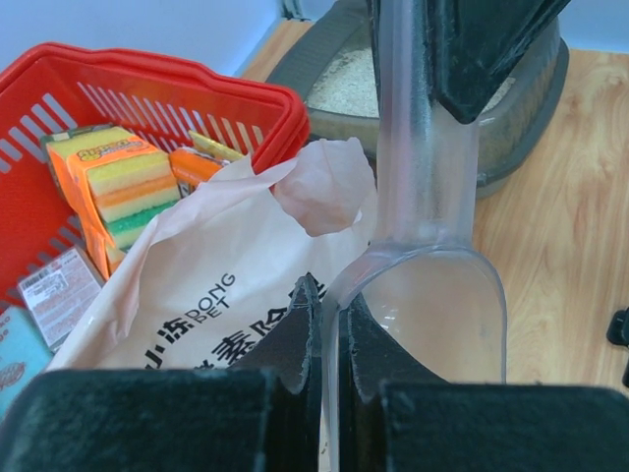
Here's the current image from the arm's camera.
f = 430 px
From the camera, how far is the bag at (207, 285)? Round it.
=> roughly 9 inches
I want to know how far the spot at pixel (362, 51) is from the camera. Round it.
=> roughly 26 inches
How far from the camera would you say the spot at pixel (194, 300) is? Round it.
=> roughly 9 inches
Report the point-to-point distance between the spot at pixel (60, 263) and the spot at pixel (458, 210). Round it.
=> roughly 18 inches
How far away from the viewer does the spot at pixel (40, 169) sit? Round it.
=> roughly 18 inches
